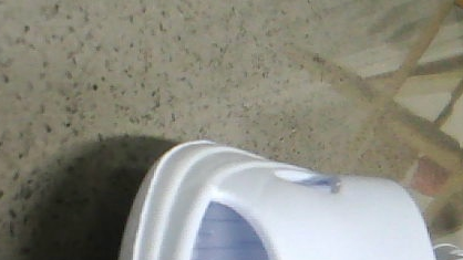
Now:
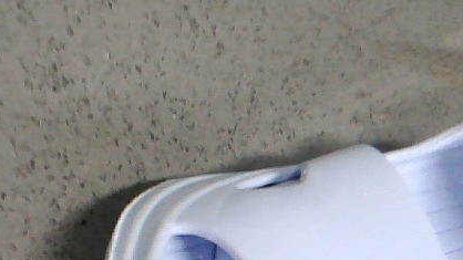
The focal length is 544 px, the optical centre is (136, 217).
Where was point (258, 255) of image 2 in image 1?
moved
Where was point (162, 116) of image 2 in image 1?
[169, 10]
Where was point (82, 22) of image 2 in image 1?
out of view
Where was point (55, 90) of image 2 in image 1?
out of view
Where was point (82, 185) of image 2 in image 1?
[96, 49]
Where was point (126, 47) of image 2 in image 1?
out of view
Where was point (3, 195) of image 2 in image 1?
[25, 30]
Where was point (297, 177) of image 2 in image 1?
moved
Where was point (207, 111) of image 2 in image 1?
[205, 21]
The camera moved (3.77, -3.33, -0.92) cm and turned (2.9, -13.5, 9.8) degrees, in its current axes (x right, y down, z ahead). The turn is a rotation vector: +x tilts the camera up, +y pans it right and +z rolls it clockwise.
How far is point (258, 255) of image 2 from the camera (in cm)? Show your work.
Same point in image 1: it moved, so can't triangulate
Depth ≈ 15.0 cm
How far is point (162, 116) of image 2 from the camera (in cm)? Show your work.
Same point in image 1: (169, 10)
Lens distortion: small
With the camera's turn undone = (169, 10) rotated by (-2.9, 13.5, -9.8) degrees = (265, 21)
Shift in x = 265 - 162 = 103 px
Pixels from centre = 265 - 136 = 129 px
Depth = (focal length * move right - pixels from centre * move ahead) / shift = (544 * 3.77 - 129 * (-0.92)) / 103 = (2050.88 - (-118.68)) / 103 = 2169.56 / 103 = 21.1 cm
